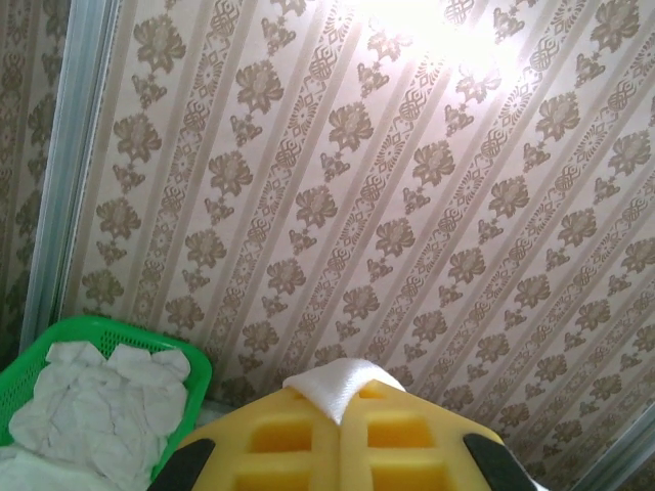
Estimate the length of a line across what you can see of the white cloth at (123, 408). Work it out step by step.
Actual size ≈ 22.1 cm
Opposite edges: (40, 374), (173, 429)
Apparent size = √((173 − 40)² + (429 − 374)²) = 144 px
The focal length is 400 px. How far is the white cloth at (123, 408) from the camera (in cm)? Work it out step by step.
Depth = focal length × actual size ÷ apparent size = 400 × 22.1 ÷ 144 = 61.4 cm
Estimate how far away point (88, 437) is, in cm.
57.9
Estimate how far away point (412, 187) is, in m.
0.63
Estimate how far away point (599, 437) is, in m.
0.88
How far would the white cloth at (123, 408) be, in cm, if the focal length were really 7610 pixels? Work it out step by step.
Depth = focal length × actual size ÷ apparent size = 7610 × 22.1 ÷ 144 = 1167.9 cm
